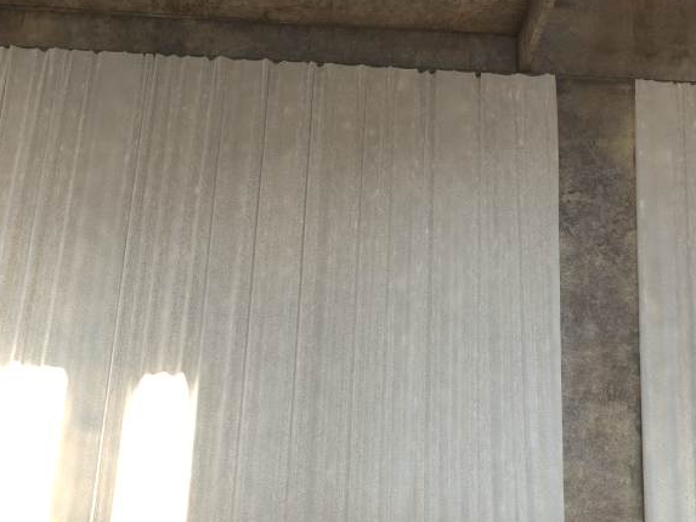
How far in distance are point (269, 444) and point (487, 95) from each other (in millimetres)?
5232

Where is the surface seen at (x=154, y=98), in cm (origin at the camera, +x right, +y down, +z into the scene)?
(-243, -203, 1347)

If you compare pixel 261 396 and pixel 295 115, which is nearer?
pixel 261 396

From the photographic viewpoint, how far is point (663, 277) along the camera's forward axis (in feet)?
42.3

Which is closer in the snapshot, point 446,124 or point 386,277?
point 386,277

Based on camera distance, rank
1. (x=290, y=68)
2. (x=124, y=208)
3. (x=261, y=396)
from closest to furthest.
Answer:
(x=261, y=396) < (x=124, y=208) < (x=290, y=68)

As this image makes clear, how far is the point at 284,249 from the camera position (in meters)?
12.7

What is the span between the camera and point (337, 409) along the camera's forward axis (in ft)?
39.2

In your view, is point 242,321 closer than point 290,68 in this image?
Yes

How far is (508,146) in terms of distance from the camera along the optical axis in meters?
13.5

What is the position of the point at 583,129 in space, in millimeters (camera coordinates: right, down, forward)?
(2917, -1622, 13797)

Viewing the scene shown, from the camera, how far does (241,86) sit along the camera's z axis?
1359 centimetres

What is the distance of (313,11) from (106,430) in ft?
19.6

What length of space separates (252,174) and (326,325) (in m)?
2.16

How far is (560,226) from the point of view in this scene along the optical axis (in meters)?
13.2

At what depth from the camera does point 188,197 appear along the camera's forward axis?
42.4ft

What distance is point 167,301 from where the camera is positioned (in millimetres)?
12358

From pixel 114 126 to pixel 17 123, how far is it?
122 centimetres

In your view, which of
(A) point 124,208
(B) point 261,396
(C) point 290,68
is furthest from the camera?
(C) point 290,68

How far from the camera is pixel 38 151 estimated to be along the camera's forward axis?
13.1 m

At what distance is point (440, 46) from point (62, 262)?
18.3 feet

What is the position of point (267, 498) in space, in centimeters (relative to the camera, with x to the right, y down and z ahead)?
(-88, 260, 1152)

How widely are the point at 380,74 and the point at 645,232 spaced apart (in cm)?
377
